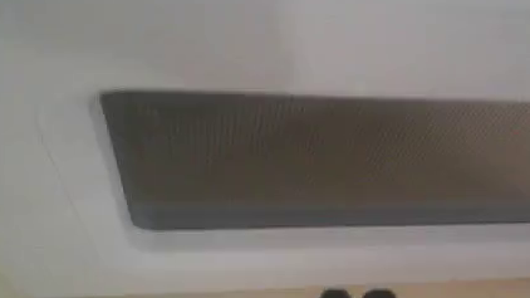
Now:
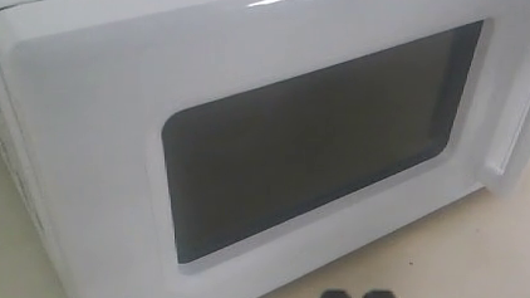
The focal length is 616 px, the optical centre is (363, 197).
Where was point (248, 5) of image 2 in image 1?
out of view
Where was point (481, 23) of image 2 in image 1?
out of view
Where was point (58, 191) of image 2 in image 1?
out of view
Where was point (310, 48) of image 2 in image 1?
out of view
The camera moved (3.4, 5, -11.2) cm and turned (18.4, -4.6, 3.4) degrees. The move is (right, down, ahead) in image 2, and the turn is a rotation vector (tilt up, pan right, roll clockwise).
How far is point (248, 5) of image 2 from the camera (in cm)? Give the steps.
In image 1: out of view, so can't triangulate
Estimated depth ≈ 27.6 cm
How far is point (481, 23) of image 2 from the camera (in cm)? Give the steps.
In image 1: out of view, so can't triangulate
Estimated depth ≈ 38.8 cm
